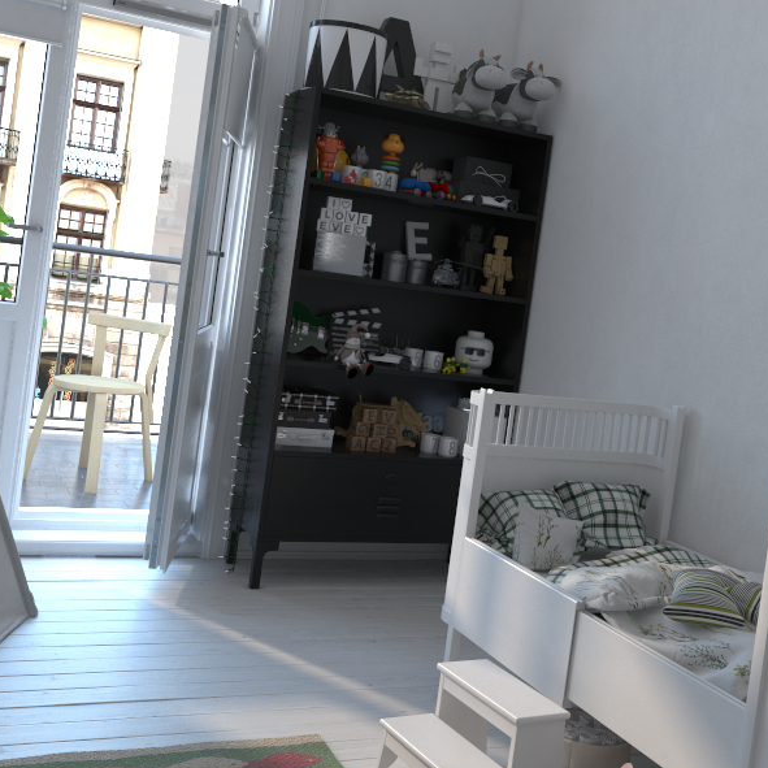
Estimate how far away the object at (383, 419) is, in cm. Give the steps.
Edges: (352, 410), (426, 432)
True span ≈ 28.3 cm
Span in the image = √((426 − 352)² + (432 − 410)²) = 77 px
Focal length ≈ 1150 px
Distance = focal length × true span ÷ span in the image = 1150 × 28.3 ÷ 77 = 422.7 cm
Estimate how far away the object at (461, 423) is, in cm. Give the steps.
Edges: (444, 424), (498, 392)
True span ≈ 23.7 cm
Span in the image = √((498 − 444)² + (424 − 392)²) = 63 px
Distance = focal length × true span ÷ span in the image = 1150 × 23.7 ÷ 63 = 432.6 cm
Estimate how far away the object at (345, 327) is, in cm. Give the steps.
Edges: (328, 330), (380, 330)
True span ≈ 18.9 cm
Span in the image = 380 − 328 = 52 px
Distance = focal length × true span ÷ span in the image = 1150 × 18.9 ÷ 52 = 418.0 cm
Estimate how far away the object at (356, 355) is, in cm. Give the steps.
Edges: (353, 324), (366, 375)
True span ≈ 17.7 cm
Span in the image = √((366 − 353)² + (375 − 324)²) = 53 px
Distance = focal length × true span ÷ span in the image = 1150 × 17.7 ÷ 53 = 384.1 cm
